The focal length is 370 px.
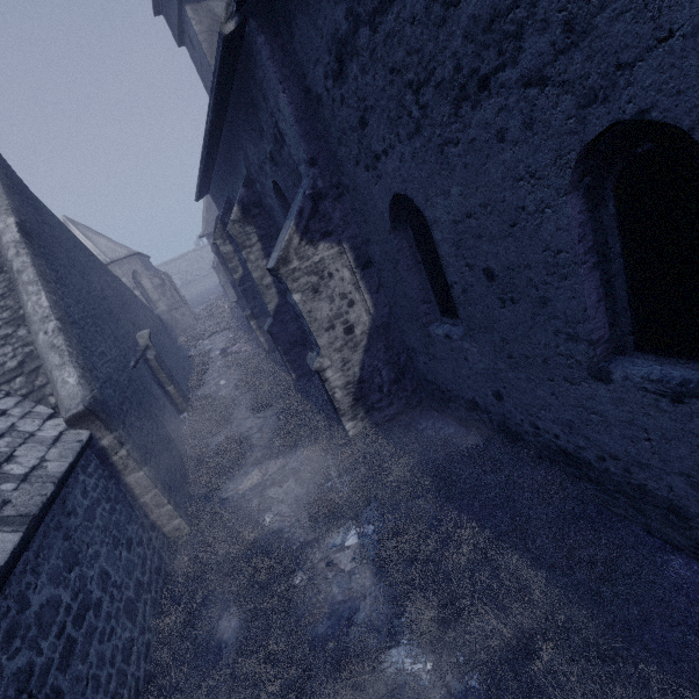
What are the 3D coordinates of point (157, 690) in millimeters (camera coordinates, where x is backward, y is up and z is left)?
(-4403, -4093, 2301)

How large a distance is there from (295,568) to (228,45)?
7.86 metres

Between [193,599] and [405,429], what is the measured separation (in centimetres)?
455

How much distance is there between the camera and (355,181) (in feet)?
18.9

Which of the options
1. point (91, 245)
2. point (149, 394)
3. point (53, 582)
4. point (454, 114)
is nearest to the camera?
point (454, 114)

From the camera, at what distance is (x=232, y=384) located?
1374 centimetres

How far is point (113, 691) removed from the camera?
3893 mm

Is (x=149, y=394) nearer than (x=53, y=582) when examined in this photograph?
No

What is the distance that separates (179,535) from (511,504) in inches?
235

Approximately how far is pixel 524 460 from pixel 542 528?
1.42 meters

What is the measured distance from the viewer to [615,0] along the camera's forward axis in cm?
213

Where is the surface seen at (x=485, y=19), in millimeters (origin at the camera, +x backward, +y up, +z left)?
(-2828, 2474, -1027)

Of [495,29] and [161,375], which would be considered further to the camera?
[161,375]

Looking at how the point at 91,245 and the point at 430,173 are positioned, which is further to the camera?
the point at 91,245

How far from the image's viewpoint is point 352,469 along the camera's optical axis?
6.56 m

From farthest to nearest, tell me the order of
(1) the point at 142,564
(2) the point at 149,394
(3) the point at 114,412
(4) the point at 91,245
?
1. (4) the point at 91,245
2. (2) the point at 149,394
3. (3) the point at 114,412
4. (1) the point at 142,564

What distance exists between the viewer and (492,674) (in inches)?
128

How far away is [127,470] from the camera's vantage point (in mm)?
6514

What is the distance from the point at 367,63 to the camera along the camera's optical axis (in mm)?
4209

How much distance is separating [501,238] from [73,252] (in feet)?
43.1

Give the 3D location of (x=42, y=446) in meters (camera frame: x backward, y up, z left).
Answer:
(-5.32, -1.39, 4.36)

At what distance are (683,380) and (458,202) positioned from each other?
2.62 meters

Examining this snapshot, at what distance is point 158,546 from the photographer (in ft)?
21.4
